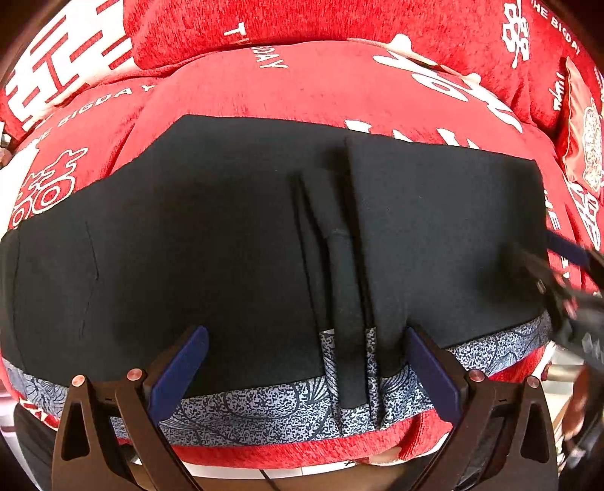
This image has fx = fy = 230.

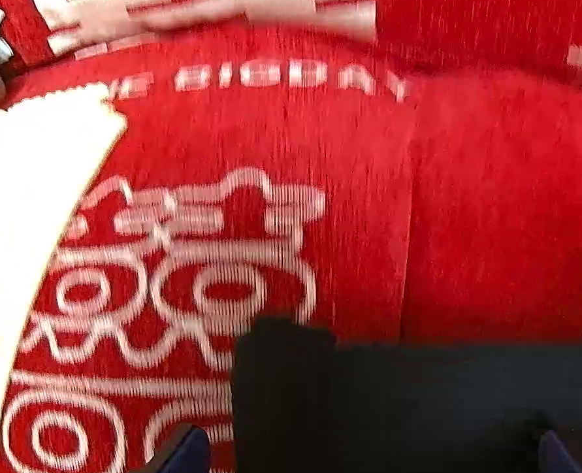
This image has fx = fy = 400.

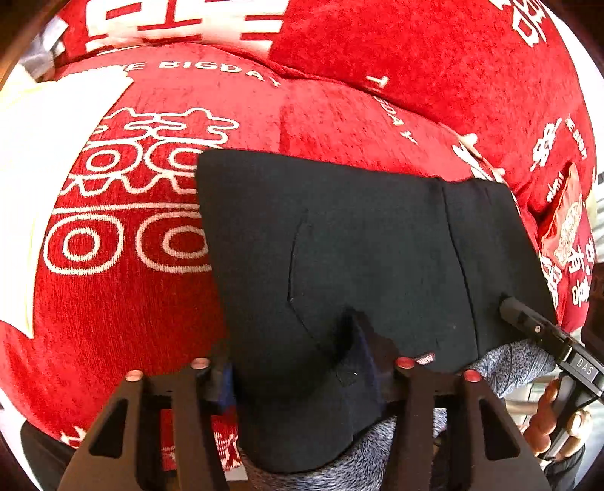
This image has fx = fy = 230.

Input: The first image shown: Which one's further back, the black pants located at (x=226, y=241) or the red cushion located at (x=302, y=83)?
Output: The red cushion
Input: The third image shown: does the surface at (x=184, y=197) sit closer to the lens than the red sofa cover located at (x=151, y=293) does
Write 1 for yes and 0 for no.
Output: 0
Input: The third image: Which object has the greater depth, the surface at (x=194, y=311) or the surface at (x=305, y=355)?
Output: The surface at (x=194, y=311)
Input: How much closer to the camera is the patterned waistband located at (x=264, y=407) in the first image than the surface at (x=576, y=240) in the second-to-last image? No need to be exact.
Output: 0.08 m
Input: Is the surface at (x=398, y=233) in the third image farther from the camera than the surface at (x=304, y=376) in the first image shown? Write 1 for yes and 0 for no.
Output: 1
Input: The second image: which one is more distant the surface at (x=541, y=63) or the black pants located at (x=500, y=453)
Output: The surface at (x=541, y=63)
